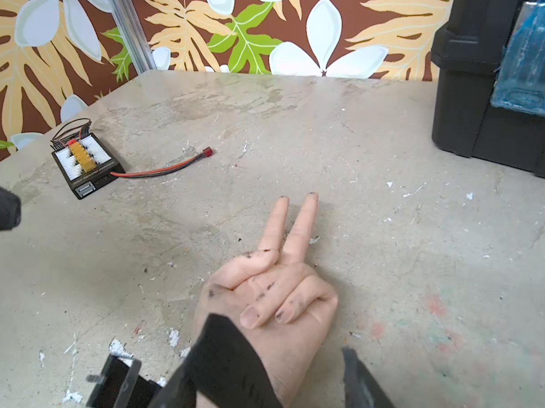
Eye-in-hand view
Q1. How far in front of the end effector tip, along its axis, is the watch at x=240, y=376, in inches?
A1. Approximately 0.3 in

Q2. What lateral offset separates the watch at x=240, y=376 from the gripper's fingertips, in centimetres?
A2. Left: 1.0 cm

